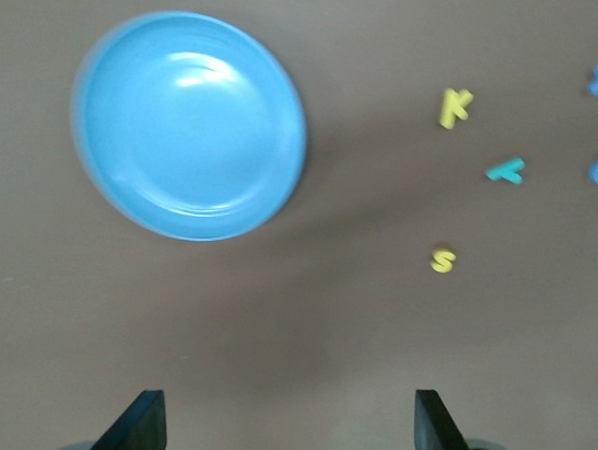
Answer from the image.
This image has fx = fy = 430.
### how far apart point (x=147, y=26) and point (x=313, y=422)
In millimeters, please. Format: JSON
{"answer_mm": 464}

### how far apart point (x=204, y=103) and point (x=509, y=223)
In millimeters, please. Format: JSON
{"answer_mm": 327}

### how far apart point (x=166, y=136) and point (x=246, y=25)
In millimeters, please. Format: JSON
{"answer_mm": 122}

### what is distance of point (x=313, y=422) to the camera
In millimeters, please. Format: JSON
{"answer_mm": 523}

### how much further back is point (x=509, y=223) compared to point (x=147, y=26)
In millimeters, please. Format: JSON
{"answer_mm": 75}

### Does point (x=114, y=405) appear deeper in the image than point (x=204, y=103)? Format: JSON
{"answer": true}

